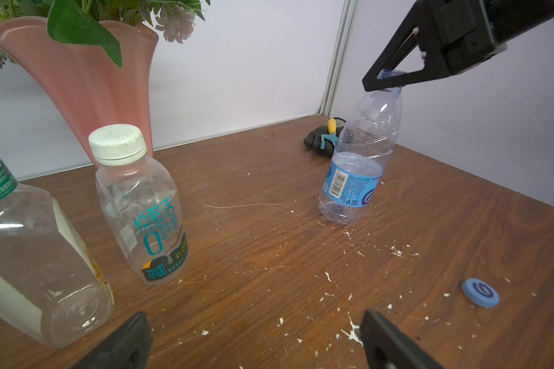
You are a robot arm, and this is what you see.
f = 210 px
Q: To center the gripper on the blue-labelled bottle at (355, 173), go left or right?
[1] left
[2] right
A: 2
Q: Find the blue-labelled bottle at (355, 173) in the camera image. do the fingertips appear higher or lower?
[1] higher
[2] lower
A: 2
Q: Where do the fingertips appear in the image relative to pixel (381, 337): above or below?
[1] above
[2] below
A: 1
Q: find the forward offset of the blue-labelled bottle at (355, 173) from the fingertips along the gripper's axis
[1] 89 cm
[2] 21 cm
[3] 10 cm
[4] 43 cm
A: 2
